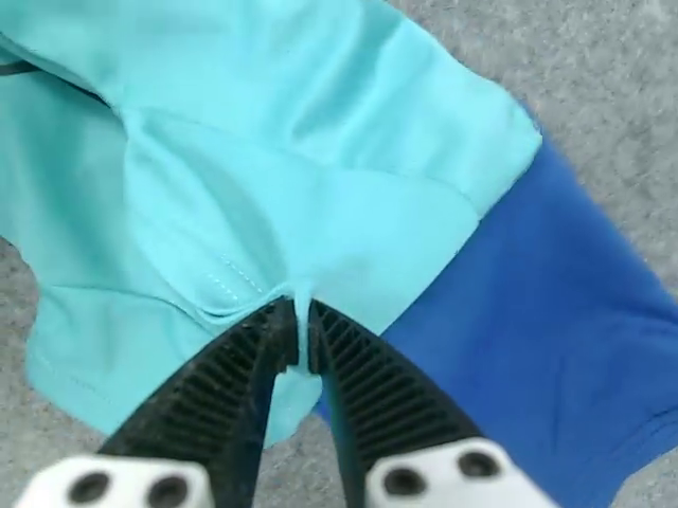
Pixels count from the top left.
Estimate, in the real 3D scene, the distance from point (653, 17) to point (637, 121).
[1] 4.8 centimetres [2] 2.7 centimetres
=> 1
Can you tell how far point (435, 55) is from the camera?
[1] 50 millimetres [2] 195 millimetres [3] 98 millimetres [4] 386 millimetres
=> 2
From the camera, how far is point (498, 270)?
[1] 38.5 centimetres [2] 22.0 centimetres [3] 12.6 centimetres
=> 2
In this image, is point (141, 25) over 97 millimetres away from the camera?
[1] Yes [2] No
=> 1
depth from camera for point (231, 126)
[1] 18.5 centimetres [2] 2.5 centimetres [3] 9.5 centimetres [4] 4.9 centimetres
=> 1
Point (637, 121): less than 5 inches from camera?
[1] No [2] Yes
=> 1
